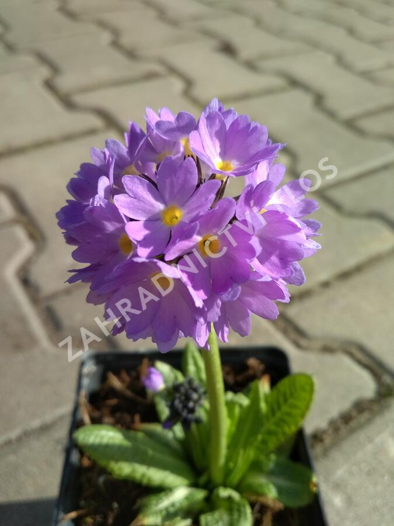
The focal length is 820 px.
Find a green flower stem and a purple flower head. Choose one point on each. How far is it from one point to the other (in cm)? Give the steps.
Green flower stem: at (216, 409), depth: about 25.2 cm
Purple flower head: at (187, 227), depth: about 20.1 cm
Offset in the image plane: about 5.5 cm
Depth offset = 25.2 - 20.1 = 5.1 cm
Distance = sqrt(offset in the image plane^2 + depth offset^2) = sqrt(5.5^2 + 5.1^2) = 7.5 cm
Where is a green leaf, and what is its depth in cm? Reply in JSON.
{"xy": [135, 457], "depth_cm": 27.2}
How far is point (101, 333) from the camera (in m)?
0.377
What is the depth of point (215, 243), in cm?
20.7
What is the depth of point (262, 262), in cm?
20.9
